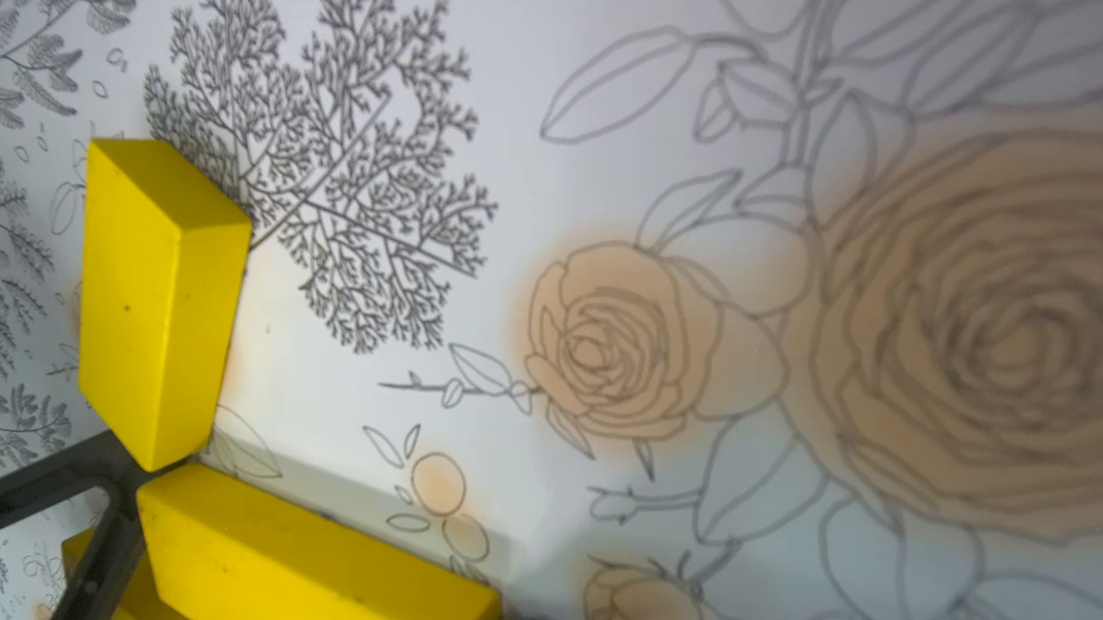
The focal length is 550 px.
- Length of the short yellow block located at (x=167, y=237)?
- About 2.6 inches, I think.
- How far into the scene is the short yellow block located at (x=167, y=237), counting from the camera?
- About 3.9 inches from the camera.
